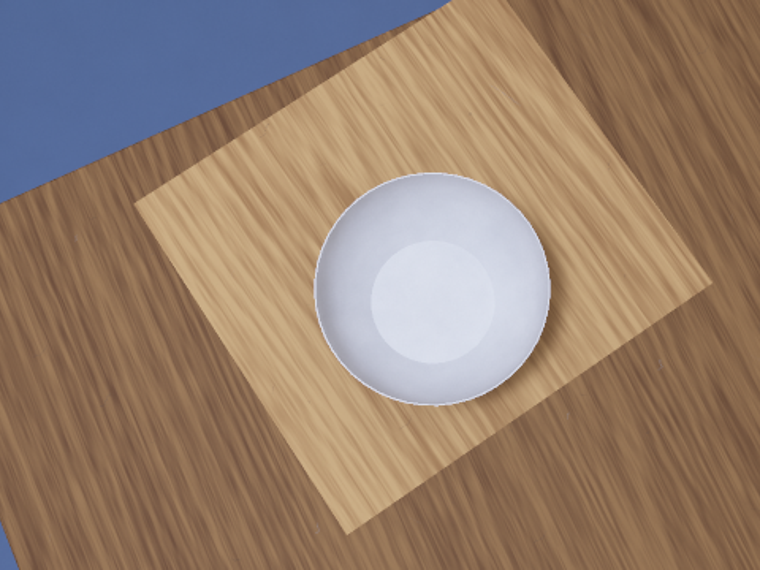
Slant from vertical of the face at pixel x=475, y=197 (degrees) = 16
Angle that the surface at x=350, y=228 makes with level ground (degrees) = 72
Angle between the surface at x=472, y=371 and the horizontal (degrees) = 55
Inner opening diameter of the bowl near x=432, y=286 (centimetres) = 18.0
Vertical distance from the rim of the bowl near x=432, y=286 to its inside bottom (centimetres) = 7.9
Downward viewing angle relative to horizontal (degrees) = 80
